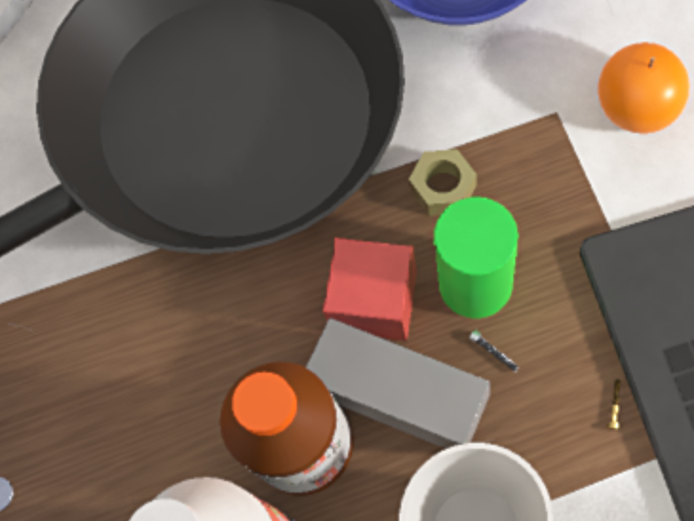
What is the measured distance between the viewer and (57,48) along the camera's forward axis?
71.1 centimetres

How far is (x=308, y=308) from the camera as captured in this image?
26.46 inches

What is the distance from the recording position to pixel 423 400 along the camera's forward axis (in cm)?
60.1

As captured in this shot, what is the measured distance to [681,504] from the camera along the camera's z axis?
58.9 centimetres

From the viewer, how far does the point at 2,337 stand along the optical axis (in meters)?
0.690

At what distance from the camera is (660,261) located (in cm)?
64.2

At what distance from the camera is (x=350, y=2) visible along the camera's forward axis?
2.344 ft

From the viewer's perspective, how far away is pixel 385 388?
0.606 meters
